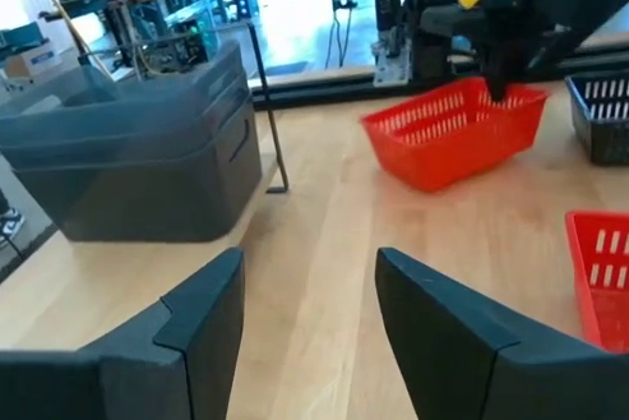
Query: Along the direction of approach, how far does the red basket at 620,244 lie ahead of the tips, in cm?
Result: Approx. 13.3 cm
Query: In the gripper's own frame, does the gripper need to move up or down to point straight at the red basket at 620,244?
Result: Down
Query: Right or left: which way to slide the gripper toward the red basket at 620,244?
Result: Right
